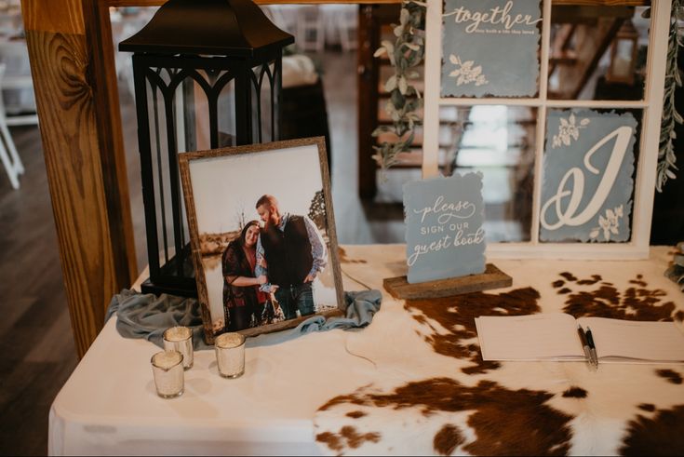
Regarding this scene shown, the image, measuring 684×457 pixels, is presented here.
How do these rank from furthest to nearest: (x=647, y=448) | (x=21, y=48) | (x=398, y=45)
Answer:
(x=21, y=48)
(x=398, y=45)
(x=647, y=448)

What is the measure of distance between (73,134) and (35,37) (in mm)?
207

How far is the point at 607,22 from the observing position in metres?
3.54

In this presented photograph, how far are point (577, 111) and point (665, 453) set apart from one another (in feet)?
2.57

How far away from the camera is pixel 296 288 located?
137cm

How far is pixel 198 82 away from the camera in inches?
52.9

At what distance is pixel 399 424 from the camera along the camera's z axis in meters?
1.11

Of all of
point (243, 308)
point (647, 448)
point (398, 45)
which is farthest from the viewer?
point (398, 45)

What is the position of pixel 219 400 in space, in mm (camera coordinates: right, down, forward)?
(-191, 268, 1163)

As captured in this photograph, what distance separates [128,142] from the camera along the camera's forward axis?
5.57 metres

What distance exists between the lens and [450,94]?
1592mm

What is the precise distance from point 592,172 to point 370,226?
2.39 metres

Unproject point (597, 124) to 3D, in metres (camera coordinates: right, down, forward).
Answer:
(0.55, -0.22, 1.61)

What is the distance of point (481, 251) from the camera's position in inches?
61.2

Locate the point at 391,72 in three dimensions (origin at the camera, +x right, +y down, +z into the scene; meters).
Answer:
(0.29, -0.93, 4.43)

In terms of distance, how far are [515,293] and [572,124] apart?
394mm

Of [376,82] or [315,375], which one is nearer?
[315,375]

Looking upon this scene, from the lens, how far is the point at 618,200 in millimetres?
1646

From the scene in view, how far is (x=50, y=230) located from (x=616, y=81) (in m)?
2.95

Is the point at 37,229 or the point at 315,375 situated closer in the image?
the point at 315,375

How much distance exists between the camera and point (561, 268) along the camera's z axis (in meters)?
1.63

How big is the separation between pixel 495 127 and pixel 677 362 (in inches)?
52.1

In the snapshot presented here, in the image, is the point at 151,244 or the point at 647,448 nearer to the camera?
the point at 647,448
